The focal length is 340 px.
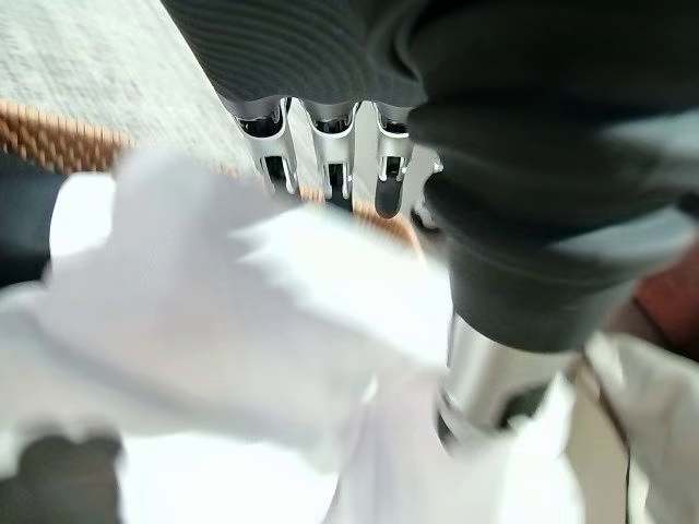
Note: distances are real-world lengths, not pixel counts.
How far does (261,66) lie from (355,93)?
24 millimetres

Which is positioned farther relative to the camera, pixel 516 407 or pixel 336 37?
pixel 516 407

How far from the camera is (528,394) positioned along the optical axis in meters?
0.08

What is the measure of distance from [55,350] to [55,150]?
0.430ft

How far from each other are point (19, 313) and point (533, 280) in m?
0.25

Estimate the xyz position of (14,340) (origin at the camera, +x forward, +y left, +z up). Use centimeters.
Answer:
(18.3, 18.6, -3.0)

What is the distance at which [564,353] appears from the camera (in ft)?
0.25

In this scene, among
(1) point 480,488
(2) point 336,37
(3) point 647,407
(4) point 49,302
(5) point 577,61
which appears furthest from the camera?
(3) point 647,407

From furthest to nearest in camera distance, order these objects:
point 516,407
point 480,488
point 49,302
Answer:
point 49,302, point 480,488, point 516,407

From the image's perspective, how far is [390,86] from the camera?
0.07 metres

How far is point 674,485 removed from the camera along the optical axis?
34.9 centimetres

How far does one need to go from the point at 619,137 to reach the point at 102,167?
294 mm

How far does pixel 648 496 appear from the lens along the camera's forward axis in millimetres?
356

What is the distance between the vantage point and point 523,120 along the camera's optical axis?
4.7cm

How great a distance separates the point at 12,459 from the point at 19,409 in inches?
0.93

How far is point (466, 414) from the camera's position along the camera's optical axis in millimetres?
95

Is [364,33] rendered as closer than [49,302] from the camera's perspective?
Yes

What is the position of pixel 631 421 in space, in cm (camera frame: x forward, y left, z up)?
(43.1, -33.6, -17.2)

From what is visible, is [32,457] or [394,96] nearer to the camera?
[394,96]

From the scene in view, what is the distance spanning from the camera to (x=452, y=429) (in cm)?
10.2

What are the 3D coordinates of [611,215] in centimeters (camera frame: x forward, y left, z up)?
(5.3, -3.8, 1.0)

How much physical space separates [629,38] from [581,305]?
0.04 m

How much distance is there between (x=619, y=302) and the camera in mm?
70
